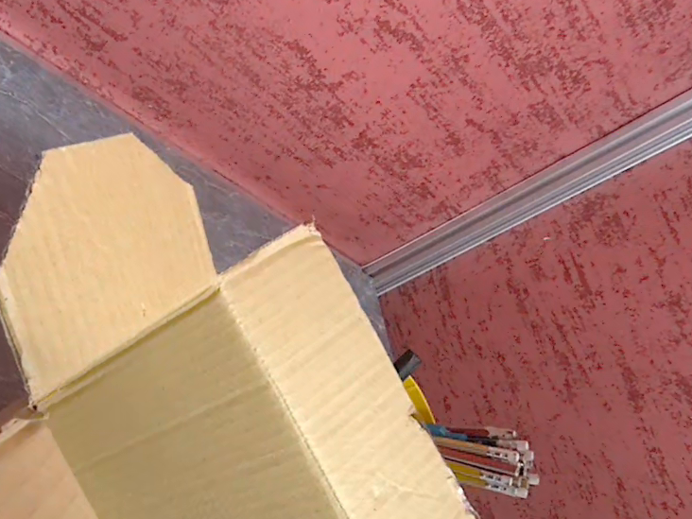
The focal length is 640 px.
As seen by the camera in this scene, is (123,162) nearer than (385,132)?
Yes

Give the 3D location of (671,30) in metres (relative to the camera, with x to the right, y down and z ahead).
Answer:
(0.282, -0.192, 0.768)

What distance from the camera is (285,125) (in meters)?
0.704

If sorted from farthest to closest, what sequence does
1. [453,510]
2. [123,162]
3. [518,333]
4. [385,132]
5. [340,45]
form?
[518,333], [385,132], [340,45], [453,510], [123,162]

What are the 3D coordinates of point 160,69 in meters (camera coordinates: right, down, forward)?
(-0.173, -0.165, 0.596)

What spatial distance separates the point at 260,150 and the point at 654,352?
465 millimetres

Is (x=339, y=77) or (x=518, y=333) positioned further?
(x=518, y=333)

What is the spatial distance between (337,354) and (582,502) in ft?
1.876

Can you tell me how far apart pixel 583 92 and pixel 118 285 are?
68.4 cm

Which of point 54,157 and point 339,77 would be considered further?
point 339,77

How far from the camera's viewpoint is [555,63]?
75.7 centimetres

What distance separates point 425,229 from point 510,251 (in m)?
0.106

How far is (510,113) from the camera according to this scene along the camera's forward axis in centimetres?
80.1

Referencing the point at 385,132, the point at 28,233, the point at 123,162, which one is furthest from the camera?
the point at 385,132

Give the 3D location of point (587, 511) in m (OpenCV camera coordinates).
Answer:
(0.247, 0.261, 0.783)

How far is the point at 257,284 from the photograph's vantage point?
0.299 metres

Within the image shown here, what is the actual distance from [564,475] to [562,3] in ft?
1.491

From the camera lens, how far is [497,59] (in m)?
0.723

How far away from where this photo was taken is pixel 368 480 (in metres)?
0.311

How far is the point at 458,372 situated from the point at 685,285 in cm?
24.1

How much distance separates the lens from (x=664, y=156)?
885mm

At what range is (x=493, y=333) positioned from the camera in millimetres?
904

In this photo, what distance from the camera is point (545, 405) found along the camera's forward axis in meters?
0.845
